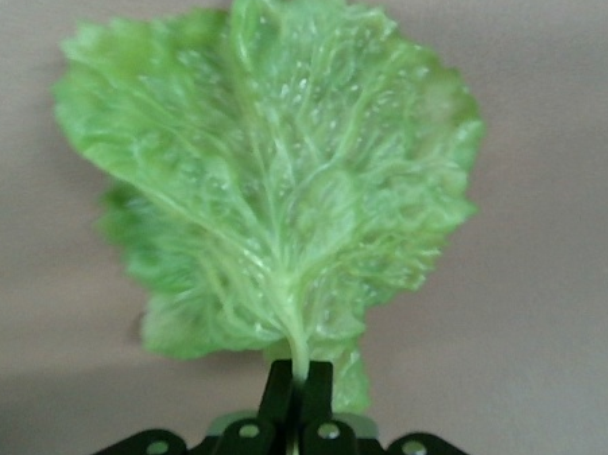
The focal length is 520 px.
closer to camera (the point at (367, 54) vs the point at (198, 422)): the point at (367, 54)
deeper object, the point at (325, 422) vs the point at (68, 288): the point at (68, 288)
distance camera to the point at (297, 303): 149 millimetres
